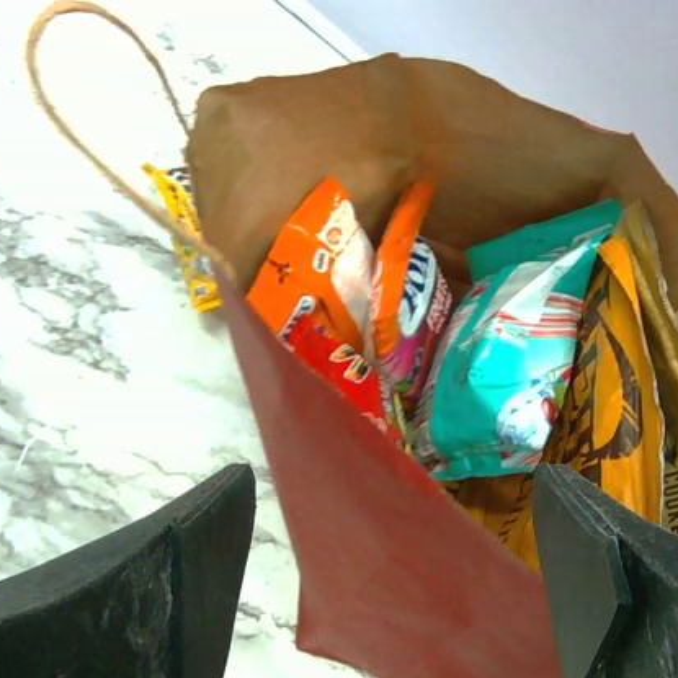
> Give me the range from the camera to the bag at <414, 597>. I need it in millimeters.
around 292 mm
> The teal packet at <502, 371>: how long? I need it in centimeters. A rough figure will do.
around 16 cm
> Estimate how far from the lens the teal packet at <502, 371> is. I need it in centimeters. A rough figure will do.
around 33 cm
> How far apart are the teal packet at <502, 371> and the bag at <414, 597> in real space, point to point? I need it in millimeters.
around 118 mm
